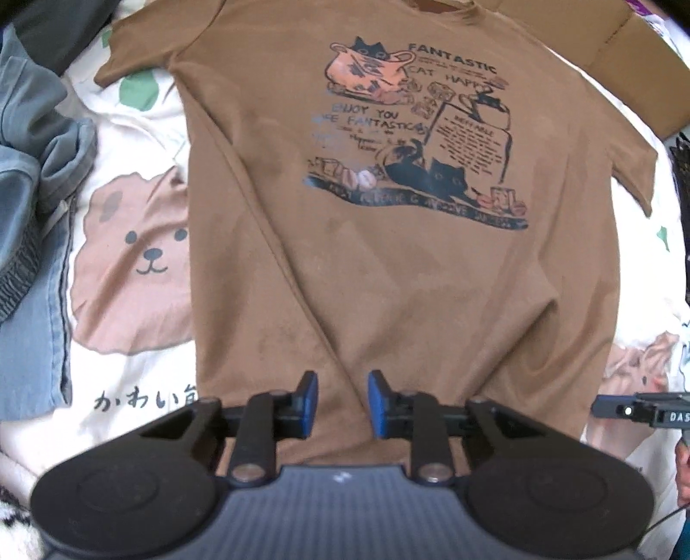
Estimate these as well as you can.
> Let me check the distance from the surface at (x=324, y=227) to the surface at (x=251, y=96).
The distance separating the surface at (x=324, y=227) and the surface at (x=251, y=96) is roughly 15.1 cm.
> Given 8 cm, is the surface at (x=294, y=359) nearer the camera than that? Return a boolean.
false
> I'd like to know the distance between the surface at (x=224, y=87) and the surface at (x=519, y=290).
Measured in 3D, the distance from the surface at (x=224, y=87) to the surface at (x=519, y=290) is 31.4 cm.
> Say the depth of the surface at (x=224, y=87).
The surface at (x=224, y=87) appears at a camera distance of 23.7 cm.
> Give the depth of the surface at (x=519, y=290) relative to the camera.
The distance from the camera to the surface at (x=519, y=290) comes out to 21.7 cm.
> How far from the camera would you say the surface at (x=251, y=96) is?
The camera is separated from the surface at (x=251, y=96) by 23.8 cm.
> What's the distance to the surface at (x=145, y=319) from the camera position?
Relative to the camera, the surface at (x=145, y=319) sits at a depth of 19.8 cm.
